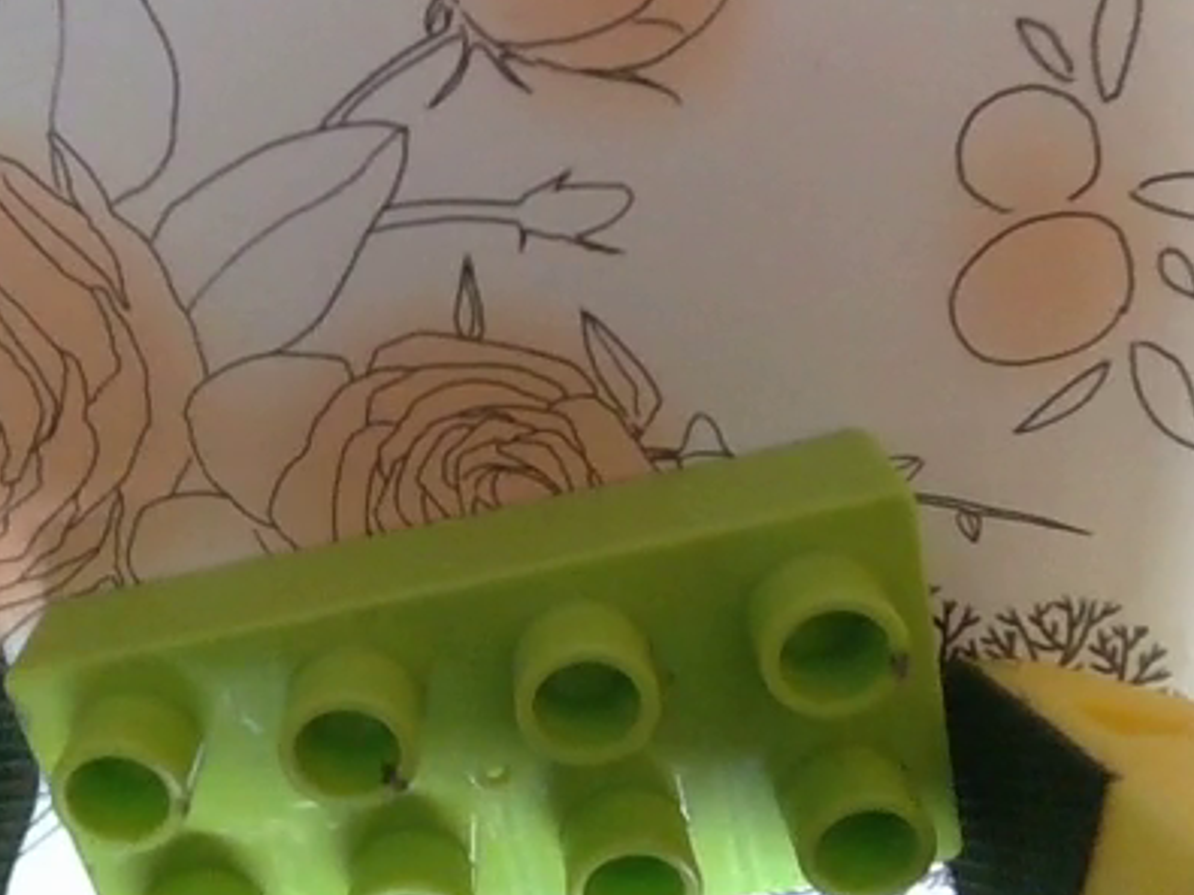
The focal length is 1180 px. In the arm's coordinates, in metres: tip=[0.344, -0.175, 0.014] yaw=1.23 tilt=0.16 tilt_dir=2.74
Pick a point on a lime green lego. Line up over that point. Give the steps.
Lime green lego: pixel (615, 709)
Spot straight below the gripper: (471, 719)
Offset right in the image ≈ 0.010 m
Offset up in the image ≈ 0.010 m
Image right, in the arm's axes = (cos(yaw), sin(yaw)) = (cos(1.23), sin(1.23)) = (0.334, 0.942)
Image up, in the arm's axes = (-sin(yaw), cos(yaw)) = (-0.942, 0.334)
Move = offset right · image right + offset up · image up = 0.010 · (0.334, 0.942) + 0.010 · (-0.942, 0.334) = (-0.006, 0.013) m
Target = tip + move = (0.344, -0.175) + (-0.006, 0.013) = (0.338, -0.162) m
Distance to move = √((-0.006)² + 0.013²) = 0.014 m
Lined up to begin with (within 0.02 m)? 0.014 < 0.02, so yes
